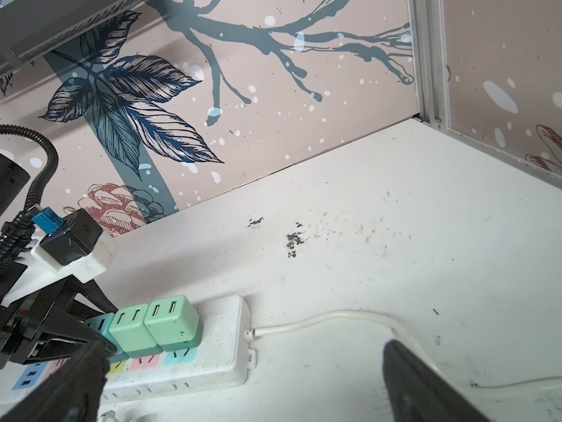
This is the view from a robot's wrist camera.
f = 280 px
With a reach of 0.3m from the fingertips, would the gripper be unable to touch the plug near [174, 324] without moving the arm? (Y/N)

N

Is the end effector positioned to the right of the white power strip near [207, 367]? (Y/N)

Y

In which vertical direction within the image would the gripper move away from the white power strip near [207, 367]?

up

Does a forward translation of 0.2m carry the gripper's fingertips past the point level with the white power strip near [207, 367]? (Y/N)

Y

